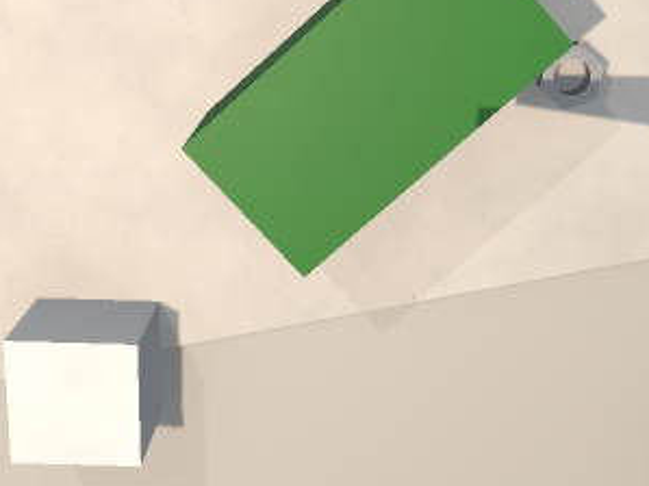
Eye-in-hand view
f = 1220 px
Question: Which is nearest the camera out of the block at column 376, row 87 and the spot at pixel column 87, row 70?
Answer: The block at column 376, row 87.

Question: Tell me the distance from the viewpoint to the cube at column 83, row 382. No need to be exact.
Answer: Around 40 centimeters.

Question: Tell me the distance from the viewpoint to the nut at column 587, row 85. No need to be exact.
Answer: Around 40 centimeters.

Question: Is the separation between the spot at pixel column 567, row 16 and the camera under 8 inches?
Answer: No.

